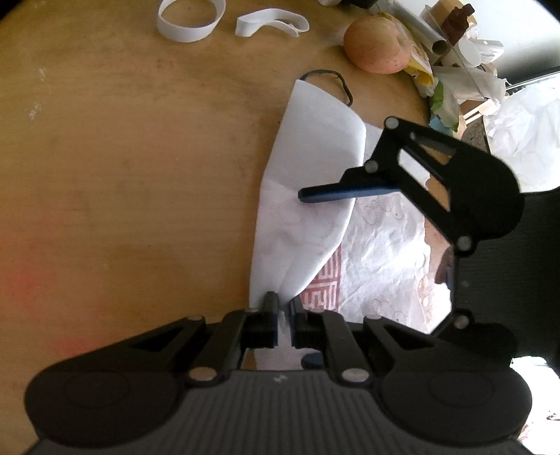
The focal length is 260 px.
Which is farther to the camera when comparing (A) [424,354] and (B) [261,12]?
(B) [261,12]

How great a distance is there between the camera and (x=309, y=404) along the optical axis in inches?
1.94

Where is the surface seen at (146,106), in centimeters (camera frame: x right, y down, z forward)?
(-8.9, -8.7, 14.3)

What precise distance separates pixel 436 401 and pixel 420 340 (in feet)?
0.104

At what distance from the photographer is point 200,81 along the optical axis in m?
0.161

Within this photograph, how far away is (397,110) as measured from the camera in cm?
27.9

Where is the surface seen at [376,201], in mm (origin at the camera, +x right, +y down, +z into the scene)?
(87, -31, 220)

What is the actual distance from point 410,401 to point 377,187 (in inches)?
4.69

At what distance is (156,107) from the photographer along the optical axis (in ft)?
0.479

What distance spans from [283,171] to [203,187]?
56mm

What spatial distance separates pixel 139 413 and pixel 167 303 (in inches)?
4.22

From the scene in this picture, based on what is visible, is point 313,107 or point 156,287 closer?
point 156,287

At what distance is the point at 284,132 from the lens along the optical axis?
0.183 m

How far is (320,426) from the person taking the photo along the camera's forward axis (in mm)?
42

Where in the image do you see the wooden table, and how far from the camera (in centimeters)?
(123,158), 13.5 centimeters

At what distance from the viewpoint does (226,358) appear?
0.221 ft

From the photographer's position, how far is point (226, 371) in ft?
0.202

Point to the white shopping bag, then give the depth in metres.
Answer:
(318,140), 0.184 metres

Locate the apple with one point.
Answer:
(376, 46)

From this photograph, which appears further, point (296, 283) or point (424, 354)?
point (296, 283)
